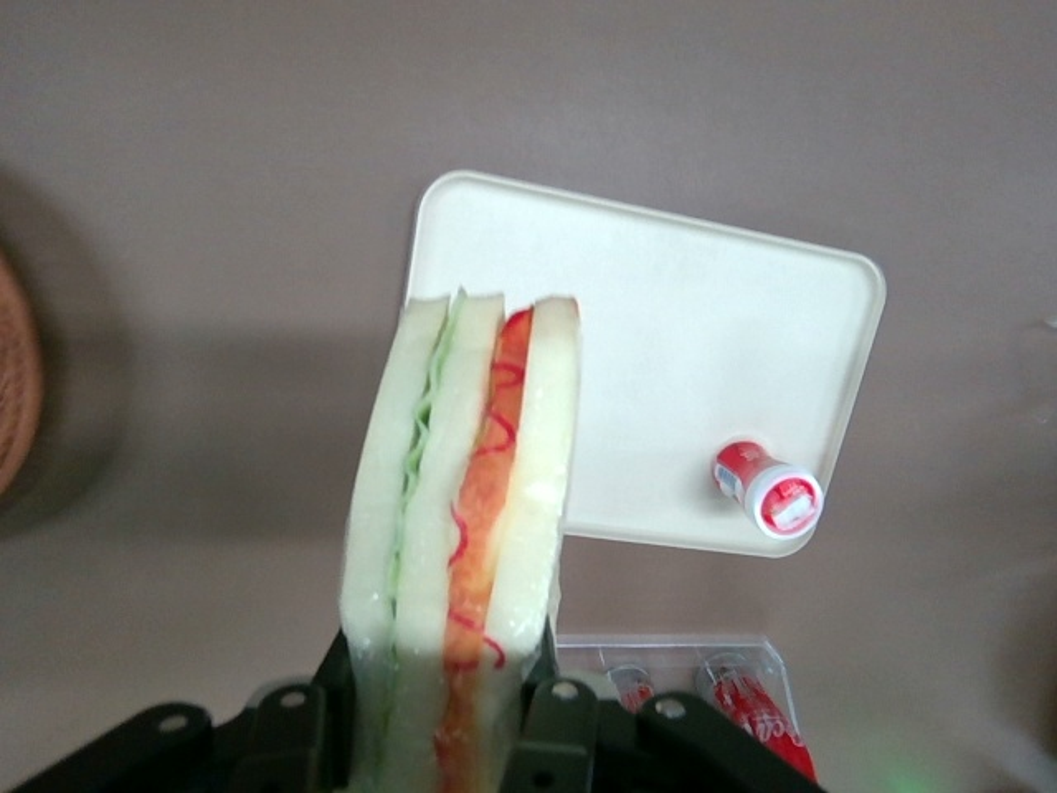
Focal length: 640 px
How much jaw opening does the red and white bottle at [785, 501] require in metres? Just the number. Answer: 0.049
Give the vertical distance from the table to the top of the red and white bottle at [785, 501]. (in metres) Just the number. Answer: 0.088
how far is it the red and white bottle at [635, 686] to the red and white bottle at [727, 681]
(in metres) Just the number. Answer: 0.081
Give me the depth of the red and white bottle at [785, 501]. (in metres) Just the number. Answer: 0.469
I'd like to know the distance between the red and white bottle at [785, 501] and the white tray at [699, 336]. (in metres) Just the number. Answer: 0.144
